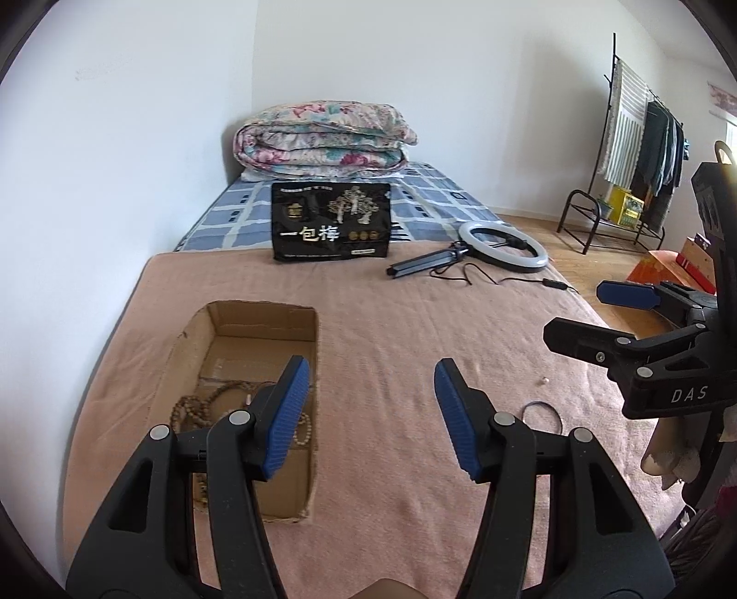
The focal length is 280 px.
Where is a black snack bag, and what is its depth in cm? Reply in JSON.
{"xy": [318, 221], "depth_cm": 52.2}
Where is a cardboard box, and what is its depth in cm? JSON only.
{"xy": [234, 340], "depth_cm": 36.6}
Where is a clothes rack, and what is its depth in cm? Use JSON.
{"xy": [587, 211], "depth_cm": 157.0}
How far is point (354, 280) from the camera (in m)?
0.52
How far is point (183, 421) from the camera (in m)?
0.25
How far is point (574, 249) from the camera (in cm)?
154.8
